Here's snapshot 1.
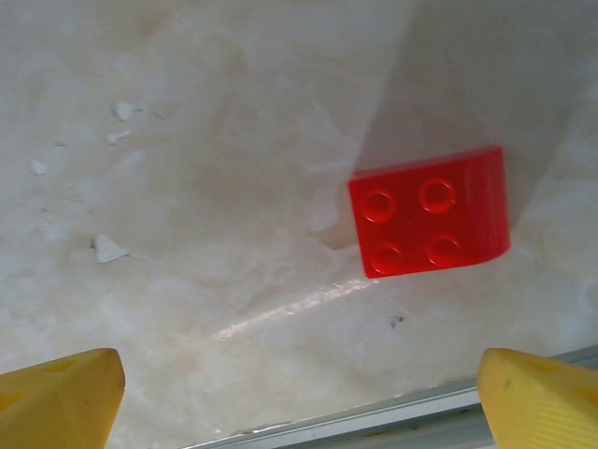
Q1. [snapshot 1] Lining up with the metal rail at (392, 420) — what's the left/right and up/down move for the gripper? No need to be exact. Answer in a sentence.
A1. Move 4 centimetres to the right and 6 centimetres down to align with the metal rail at (392, 420).

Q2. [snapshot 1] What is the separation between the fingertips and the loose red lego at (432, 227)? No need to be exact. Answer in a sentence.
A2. The fingertips are 5 centimetres from the loose red lego at (432, 227).

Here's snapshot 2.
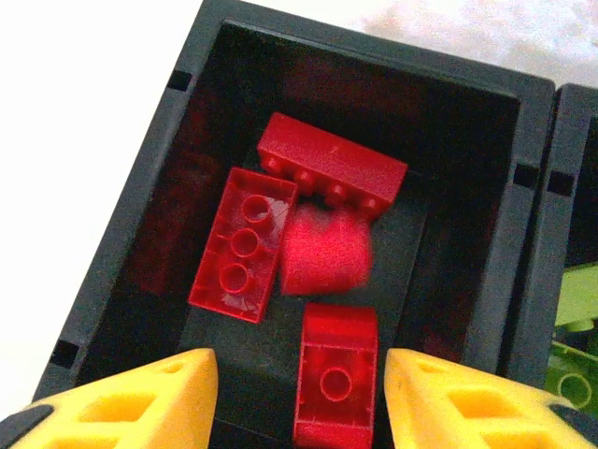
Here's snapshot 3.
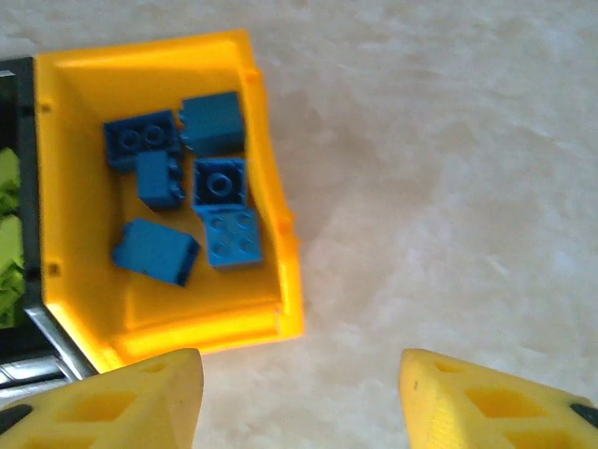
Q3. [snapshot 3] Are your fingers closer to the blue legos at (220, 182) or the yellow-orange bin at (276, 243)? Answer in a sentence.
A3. I'd say the yellow-orange bin.

